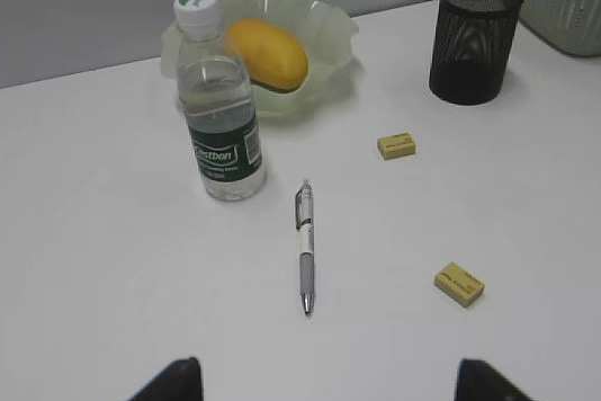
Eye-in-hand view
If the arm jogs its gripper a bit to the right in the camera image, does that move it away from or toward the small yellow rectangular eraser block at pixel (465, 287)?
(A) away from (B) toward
B
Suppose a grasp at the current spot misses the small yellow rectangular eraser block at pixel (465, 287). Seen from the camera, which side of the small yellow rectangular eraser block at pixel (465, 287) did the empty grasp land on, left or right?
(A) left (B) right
A
